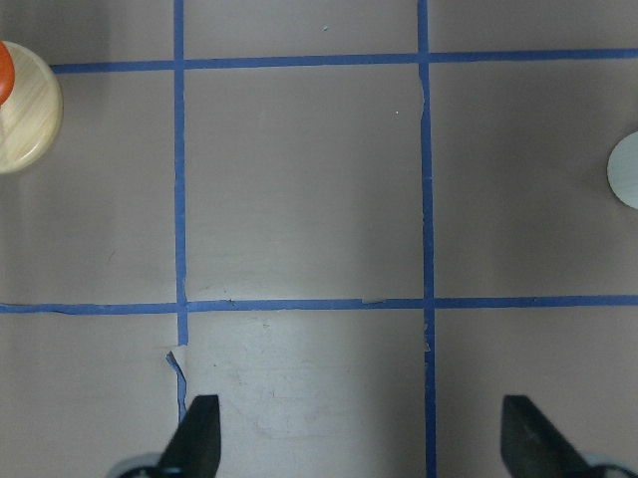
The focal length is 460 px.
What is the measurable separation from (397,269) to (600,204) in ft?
0.671

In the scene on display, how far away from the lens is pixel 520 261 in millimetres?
445

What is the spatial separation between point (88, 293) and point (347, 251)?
25.8 centimetres

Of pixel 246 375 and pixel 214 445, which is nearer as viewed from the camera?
pixel 214 445

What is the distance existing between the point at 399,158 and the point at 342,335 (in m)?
0.180

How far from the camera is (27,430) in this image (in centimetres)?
45.5

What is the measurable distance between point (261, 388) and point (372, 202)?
21.1 centimetres

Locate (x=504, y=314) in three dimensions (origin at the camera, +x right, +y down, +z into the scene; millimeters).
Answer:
(176, 71, 444)

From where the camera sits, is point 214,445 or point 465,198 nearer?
point 214,445

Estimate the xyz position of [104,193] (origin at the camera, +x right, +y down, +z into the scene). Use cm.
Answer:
(-21.4, -4.7, 45.5)

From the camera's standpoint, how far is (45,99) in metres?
0.438

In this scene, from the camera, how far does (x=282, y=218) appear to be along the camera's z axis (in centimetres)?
45.1

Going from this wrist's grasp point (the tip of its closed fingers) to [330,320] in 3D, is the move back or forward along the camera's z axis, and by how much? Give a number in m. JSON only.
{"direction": "forward", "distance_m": 0.288}

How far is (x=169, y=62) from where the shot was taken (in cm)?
45.5

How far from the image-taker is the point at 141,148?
455 mm

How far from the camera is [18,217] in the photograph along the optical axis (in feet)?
1.499

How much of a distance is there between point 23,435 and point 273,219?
32.8cm

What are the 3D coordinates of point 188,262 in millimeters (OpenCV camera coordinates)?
(-130, 21, 453)

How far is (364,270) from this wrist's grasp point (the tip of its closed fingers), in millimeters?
291

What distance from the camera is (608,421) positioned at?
0.440 meters

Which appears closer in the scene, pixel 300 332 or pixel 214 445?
pixel 214 445

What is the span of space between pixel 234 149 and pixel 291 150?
5.6 cm

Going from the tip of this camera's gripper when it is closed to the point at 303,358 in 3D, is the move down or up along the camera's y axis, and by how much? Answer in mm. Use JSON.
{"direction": "down", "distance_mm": 57}

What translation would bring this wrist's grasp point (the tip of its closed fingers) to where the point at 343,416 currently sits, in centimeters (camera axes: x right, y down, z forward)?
(0.9, 11.3, 28.7)

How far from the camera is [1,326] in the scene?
456 millimetres
